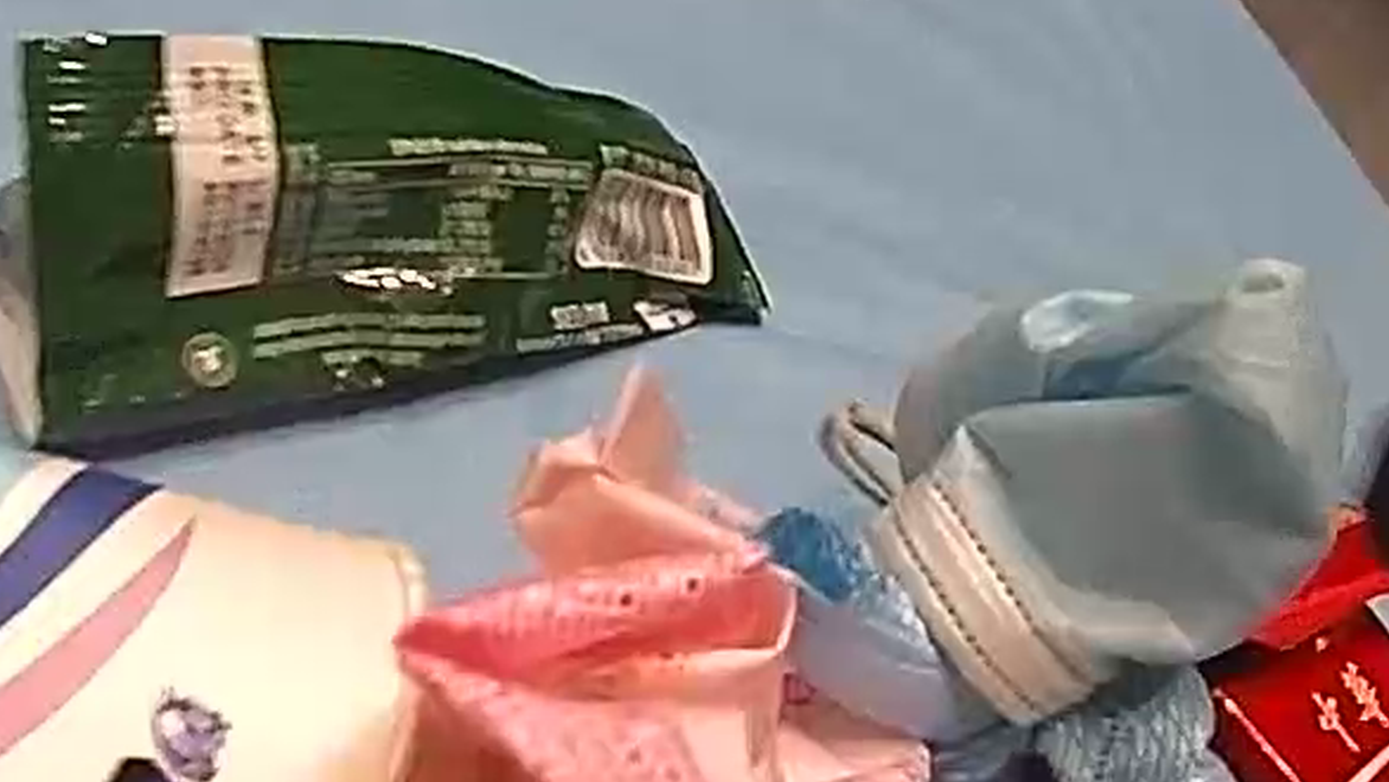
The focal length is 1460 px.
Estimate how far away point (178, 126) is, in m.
0.19
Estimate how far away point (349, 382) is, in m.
0.22
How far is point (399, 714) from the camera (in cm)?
15.2
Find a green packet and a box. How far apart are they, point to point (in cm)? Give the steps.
Green packet: pixel (233, 233), depth ~ 20.1 cm
Box: pixel (1340, 735), depth ~ 21.5 cm
Offset in the image plane ~ 19.2 cm
Depth offset = 21.5 - 20.1 = 1.4 cm
Distance = sqrt(offset in the image plane**2 + depth offset**2) = sqrt(19.2**2 + 1.4**2) = 19.3 cm
